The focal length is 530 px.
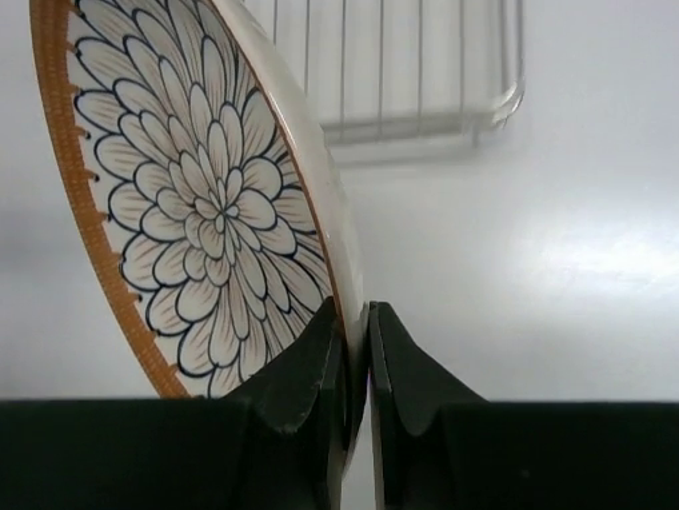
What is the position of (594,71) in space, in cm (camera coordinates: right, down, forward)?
(17.7, -12.8, 35.1)

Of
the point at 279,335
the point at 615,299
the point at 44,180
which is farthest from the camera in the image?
the point at 44,180

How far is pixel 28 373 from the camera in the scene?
509 millimetres

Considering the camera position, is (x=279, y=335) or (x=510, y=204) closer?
(x=279, y=335)

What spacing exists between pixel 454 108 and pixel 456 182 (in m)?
0.055

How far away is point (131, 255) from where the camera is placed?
234 millimetres

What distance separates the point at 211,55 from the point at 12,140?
49.2 cm

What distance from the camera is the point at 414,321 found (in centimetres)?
38.1

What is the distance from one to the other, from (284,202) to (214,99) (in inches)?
1.71

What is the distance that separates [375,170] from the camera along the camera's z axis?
403mm

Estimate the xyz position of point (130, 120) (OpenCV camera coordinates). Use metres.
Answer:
(-0.083, -0.053, 0.209)

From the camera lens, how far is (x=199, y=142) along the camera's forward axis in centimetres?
19.3

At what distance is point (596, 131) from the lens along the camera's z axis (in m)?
0.347

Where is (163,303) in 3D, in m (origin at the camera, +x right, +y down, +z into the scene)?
(-0.077, 0.021, 0.235)

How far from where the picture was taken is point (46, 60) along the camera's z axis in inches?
7.95

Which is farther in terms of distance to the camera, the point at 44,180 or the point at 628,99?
the point at 44,180

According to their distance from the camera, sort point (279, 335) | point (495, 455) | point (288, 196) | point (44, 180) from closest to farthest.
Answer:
point (495, 455) → point (288, 196) → point (279, 335) → point (44, 180)

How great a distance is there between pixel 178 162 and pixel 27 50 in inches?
18.79

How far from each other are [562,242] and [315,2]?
0.279m

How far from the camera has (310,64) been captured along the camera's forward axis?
427mm

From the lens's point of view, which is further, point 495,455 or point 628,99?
point 628,99

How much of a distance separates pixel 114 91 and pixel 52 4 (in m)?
0.034

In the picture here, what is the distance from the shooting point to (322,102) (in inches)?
16.58
